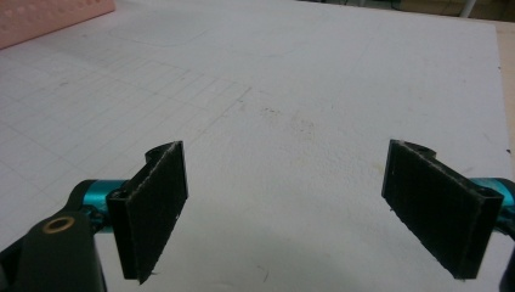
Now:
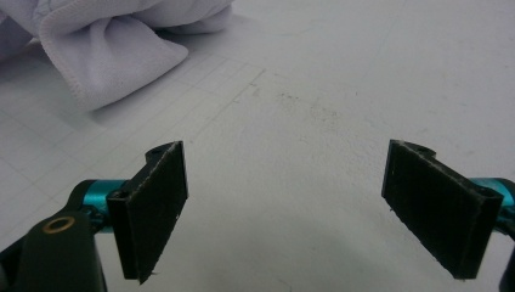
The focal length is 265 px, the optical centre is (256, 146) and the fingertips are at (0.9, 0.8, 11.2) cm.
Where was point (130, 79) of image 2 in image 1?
[129, 97]
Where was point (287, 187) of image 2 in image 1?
[267, 189]
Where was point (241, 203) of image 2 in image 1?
[227, 204]
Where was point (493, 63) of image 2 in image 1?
[454, 79]
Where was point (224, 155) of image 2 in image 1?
[212, 162]
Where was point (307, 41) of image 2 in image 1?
[290, 62]
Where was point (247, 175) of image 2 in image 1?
[232, 180]
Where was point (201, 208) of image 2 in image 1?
[192, 209]
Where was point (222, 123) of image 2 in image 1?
[212, 135]
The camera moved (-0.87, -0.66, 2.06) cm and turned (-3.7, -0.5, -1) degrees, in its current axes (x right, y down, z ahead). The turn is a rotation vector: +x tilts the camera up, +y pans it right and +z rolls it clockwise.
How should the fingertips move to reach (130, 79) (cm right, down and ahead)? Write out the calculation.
In image 1: (129, 97)
Lens distortion: small
With the camera's turn undone = (129, 97) rotated by (3.7, 0.5, 1) degrees = (131, 77)
Disparity in y = 77 - 79 = -2 px, too small to triangulate
Depth ≈ 19.4 cm
Right of the camera = (x - centre x) · depth / focal length = (130 - 256) · 19.4 / 265 = -9.2 cm
Down from the camera = (y - centre y) · depth / focal length = (79 - 146) · 19.4 / 265 = -4.9 cm
Offset = (right, down, depth) - fingertips = (-9.2, -4.9, 19.4) - (0.9, 0.8, 11.2) = (-10.1, -5.7, 8.2) cm
Would closing now pinch that exact spot? no
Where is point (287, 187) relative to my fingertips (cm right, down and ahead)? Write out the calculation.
In image 1: (267, 189)
Lens distortion: small
With the camera's turn undone = (267, 189) rotated by (3.7, 0.5, 1) degrees = (269, 172)
Disparity in x = 269 - 287 = -18 px
Pixels from centre = 269 - 256 = 13 px
Depth = (focal length · move right - pixels from centre · move ahead) / disparity = (265 · (-0.87) - 13 · 2.06) / (-18) = (-230.55 - 26.78) / (-18) = -257.33 / (-18) = 14.3 cm
Right of the camera = (x - centre x) · depth / focal length = (287 - 256) · 14.3 / 265 = 1.7 cm
Down from the camera = (y - centre y) · depth / focal length = (187 - 146) · 14.3 / 265 = 2.2 cm
Offset = (right, down, depth) - fingertips = (1.7, 2.2, 14.3) - (0.9, 0.8, 11.2) = (0.8, 1.4, 3.1) cm
Would closing now pinch that exact spot? no
